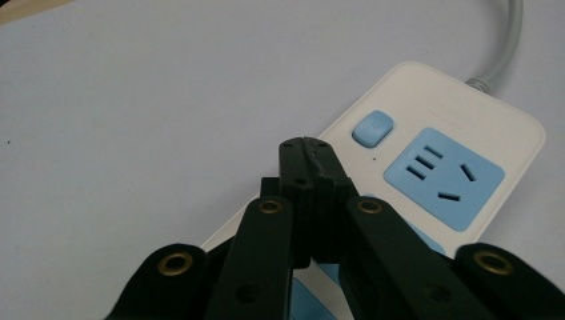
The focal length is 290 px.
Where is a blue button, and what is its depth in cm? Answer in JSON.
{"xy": [373, 130], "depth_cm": 12.2}
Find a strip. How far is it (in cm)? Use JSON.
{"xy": [459, 112], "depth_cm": 12.4}
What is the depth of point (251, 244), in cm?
6.1
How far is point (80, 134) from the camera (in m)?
0.180
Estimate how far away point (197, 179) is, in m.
0.156
